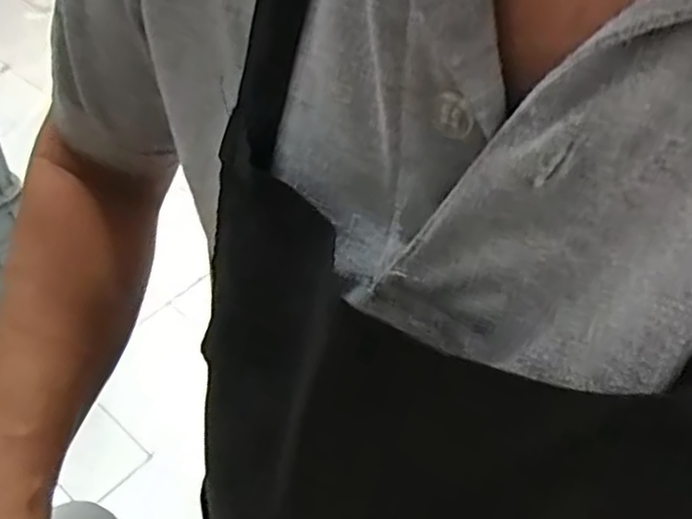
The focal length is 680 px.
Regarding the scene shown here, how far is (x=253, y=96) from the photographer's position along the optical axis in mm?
231

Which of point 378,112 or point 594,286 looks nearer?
point 594,286

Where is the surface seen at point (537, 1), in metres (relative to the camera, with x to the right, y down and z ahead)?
(0.041, -0.056, 0.166)

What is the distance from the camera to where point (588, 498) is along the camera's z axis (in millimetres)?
266

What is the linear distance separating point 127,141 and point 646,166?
0.25m

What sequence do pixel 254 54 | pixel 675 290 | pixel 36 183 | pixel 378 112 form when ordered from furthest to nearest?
pixel 36 183 → pixel 254 54 → pixel 378 112 → pixel 675 290

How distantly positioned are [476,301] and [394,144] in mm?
49

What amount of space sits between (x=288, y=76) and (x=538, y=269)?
0.320ft

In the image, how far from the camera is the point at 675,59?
0.15 metres

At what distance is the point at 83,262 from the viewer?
367 mm

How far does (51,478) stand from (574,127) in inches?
11.92

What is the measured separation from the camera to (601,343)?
17.7 centimetres

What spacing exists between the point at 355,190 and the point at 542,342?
0.07m

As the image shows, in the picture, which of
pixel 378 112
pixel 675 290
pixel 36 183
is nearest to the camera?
pixel 675 290

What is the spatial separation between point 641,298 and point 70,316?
0.961 feet

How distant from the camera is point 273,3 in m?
0.22

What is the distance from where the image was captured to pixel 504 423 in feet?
0.94

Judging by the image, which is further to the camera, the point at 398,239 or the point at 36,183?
the point at 36,183

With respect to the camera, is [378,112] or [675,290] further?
[378,112]

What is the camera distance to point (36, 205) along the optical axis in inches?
14.66

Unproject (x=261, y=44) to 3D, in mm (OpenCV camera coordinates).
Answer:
(-29, -68, 227)

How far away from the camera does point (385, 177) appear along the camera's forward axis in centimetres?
20.6

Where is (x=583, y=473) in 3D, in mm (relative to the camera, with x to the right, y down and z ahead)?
(90, 84, 268)
